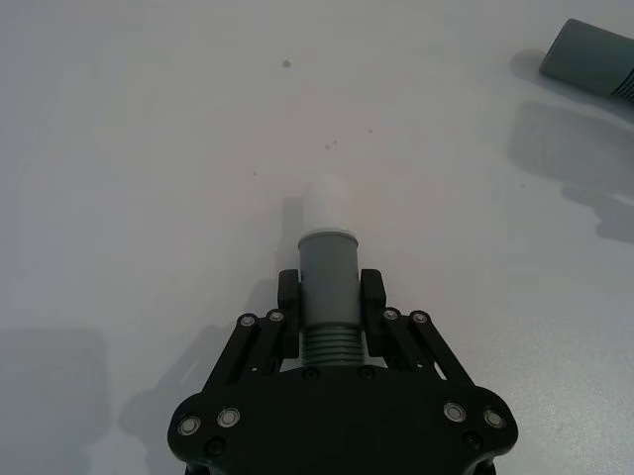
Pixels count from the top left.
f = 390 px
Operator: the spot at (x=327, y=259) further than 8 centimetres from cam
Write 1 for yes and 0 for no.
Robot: 1
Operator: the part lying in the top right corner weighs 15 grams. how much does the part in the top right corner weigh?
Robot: it weighs 15 grams.
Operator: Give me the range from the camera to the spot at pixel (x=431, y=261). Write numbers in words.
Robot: Nineteen centimetres
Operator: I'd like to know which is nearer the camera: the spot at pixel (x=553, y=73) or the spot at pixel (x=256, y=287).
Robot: The spot at pixel (x=256, y=287)
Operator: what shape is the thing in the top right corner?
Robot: it's cylindrical.
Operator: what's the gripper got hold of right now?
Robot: it's holding a grey tube-like piece with ridges near one end.
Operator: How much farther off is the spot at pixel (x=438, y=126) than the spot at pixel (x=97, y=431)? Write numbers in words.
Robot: Eight centimetres
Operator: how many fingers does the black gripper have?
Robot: two fingers
